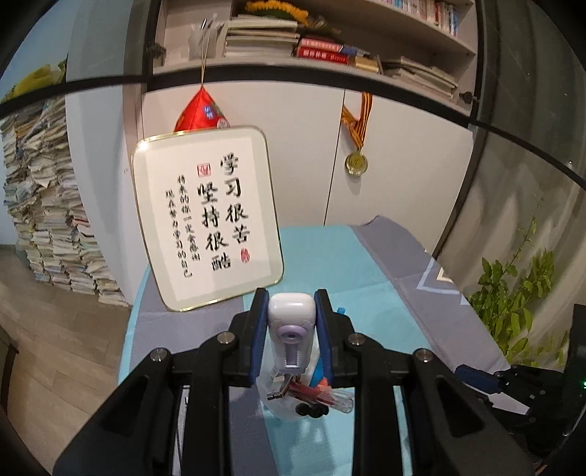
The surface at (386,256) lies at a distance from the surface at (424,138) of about 0.42m.
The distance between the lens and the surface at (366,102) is 0.48m.
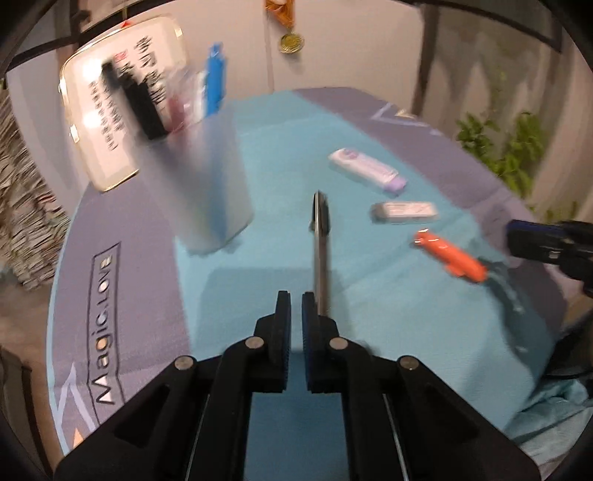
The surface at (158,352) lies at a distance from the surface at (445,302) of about 0.19m.
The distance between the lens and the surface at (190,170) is 0.11m.
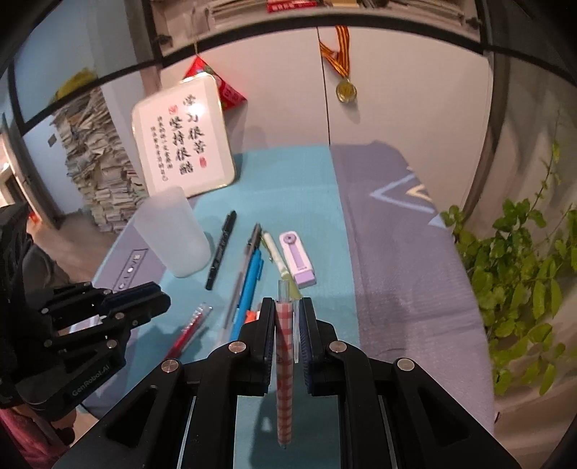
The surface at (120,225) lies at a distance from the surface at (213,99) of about 1.34m.
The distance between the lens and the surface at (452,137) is 0.49m.
